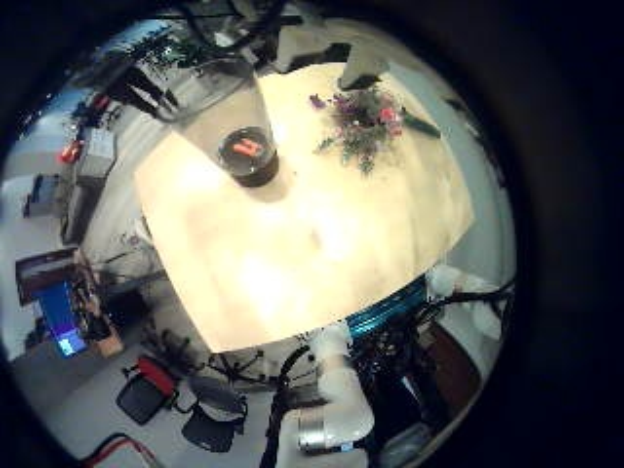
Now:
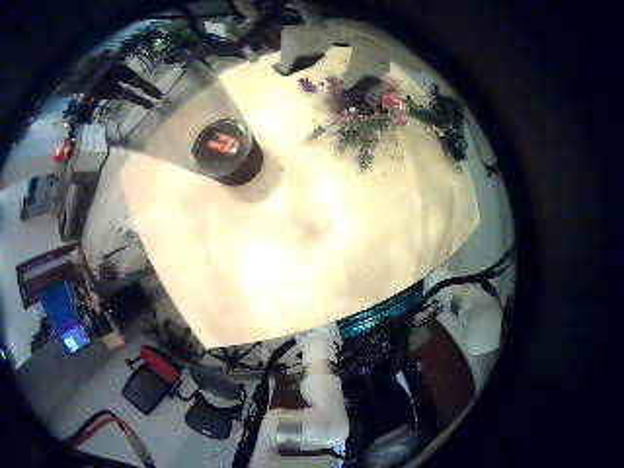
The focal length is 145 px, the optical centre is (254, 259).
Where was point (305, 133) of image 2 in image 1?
[315, 143]
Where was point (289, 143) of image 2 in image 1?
[301, 151]
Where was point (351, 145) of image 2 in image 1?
[355, 154]
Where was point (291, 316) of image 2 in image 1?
[303, 316]
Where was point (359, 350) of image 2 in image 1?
[368, 351]
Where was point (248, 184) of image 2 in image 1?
[265, 186]
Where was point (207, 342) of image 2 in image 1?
[214, 345]
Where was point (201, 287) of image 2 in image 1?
[212, 287]
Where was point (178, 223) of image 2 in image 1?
[192, 223]
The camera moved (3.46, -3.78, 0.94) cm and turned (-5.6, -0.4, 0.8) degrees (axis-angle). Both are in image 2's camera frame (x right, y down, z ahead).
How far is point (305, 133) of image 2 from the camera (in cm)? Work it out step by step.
Same point in image 1: (315, 143)
Lens distortion: too large to triangulate
Depth by eye: about 23.6 cm
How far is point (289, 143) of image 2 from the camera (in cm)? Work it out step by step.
Same point in image 1: (301, 151)
Lens distortion: too large to triangulate
Depth by eye: about 25.1 cm
